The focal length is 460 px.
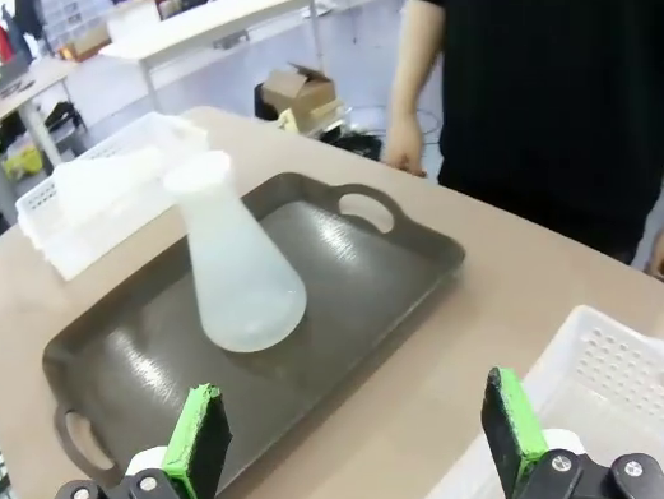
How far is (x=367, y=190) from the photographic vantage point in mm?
514

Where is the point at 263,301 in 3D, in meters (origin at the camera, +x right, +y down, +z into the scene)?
(-0.059, 0.044, 0.388)

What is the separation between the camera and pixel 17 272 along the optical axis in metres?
0.612

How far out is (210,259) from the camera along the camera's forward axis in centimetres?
35.6

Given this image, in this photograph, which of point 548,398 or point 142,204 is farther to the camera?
point 142,204

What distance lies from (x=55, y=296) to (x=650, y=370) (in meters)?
0.665

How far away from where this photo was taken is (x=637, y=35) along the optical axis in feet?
1.201

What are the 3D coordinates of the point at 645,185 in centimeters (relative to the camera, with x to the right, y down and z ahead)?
(38.7, -8.6, 47.8)

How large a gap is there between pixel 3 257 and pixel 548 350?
2.662 ft

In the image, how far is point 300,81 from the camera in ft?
7.372

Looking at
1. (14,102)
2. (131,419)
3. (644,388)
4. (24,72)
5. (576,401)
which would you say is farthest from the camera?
(24,72)

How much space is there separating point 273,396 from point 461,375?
160 mm

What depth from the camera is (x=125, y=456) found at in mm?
355

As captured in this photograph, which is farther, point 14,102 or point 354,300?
point 14,102

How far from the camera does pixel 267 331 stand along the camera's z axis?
40.1cm

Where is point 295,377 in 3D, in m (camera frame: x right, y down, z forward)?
(-0.032, 0.110, 0.389)

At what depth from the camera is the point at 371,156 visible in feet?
7.274

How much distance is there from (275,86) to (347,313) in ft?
6.892

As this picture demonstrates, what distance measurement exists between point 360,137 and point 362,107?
468mm

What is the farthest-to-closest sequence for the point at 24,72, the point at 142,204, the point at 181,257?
the point at 24,72 → the point at 142,204 → the point at 181,257

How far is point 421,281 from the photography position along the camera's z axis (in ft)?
1.454

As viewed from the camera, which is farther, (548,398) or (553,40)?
(553,40)

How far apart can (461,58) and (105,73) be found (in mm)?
5561
